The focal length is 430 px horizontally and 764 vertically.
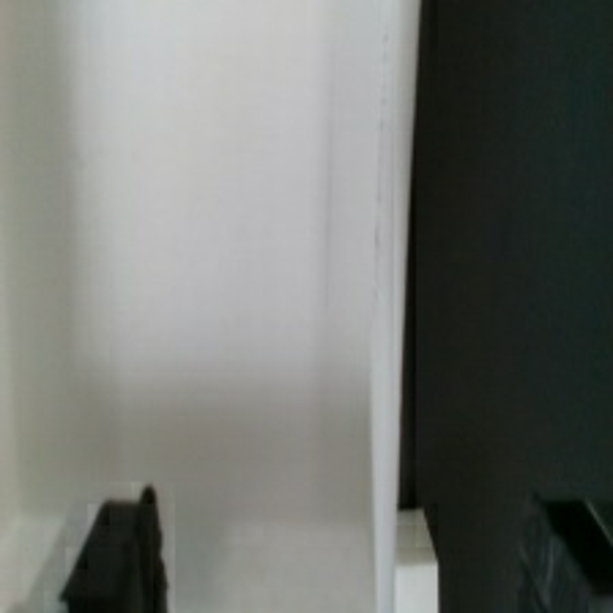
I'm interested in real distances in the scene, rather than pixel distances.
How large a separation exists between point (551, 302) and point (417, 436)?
7.9 cm

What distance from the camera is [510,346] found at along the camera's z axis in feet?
0.753

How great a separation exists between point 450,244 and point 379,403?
0.060 m

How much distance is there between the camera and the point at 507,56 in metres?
0.211

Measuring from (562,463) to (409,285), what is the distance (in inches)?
4.07

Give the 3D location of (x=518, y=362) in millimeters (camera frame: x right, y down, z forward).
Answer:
(110, 18, 230)

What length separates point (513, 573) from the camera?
0.245 m

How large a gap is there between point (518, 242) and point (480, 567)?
105 mm

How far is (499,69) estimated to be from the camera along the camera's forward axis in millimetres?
211

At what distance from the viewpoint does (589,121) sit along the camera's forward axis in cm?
21.4

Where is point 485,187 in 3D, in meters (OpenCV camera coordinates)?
(0.088, -0.032, 0.218)

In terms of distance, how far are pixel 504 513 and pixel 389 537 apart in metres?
0.067

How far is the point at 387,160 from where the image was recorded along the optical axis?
0.216 metres

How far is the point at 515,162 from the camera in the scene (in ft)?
0.712

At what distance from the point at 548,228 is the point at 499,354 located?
4.3 cm

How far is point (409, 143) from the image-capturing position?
215mm

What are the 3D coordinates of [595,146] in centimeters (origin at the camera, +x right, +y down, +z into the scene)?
(14.2, -4.4, 21.6)

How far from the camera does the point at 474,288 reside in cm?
22.5
